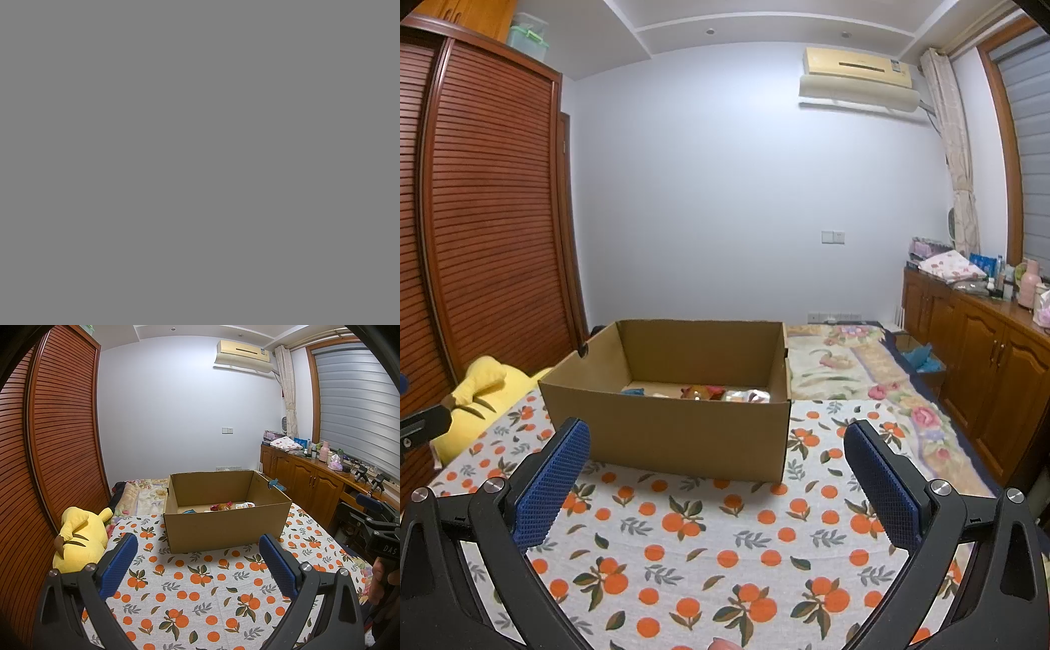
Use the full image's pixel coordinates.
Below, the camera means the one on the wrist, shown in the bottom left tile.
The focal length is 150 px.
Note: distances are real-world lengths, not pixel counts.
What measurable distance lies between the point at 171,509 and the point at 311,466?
1576 millimetres

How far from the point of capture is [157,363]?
150.8 cm

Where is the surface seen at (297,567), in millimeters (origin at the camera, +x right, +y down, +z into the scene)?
(55, 43, 66)

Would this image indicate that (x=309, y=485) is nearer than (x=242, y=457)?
Yes

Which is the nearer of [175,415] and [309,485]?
[309,485]

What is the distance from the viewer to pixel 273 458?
199.5 centimetres

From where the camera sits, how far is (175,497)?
0.506 meters

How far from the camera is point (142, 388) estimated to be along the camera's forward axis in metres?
1.645

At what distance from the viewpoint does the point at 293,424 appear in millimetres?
1745

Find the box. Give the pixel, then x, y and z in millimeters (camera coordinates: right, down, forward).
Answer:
(224, 517), at (53, 55, 314)

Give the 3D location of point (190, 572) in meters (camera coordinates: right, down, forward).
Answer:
(-0.019, 0.177, 0.303)

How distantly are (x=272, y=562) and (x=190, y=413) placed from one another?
2.150 m

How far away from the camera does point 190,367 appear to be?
1.621m

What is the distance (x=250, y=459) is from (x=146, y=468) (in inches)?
63.90

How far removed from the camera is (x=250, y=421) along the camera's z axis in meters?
2.088

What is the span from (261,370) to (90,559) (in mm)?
2788

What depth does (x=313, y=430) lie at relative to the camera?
58.75 inches

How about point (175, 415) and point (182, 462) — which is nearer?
point (175, 415)
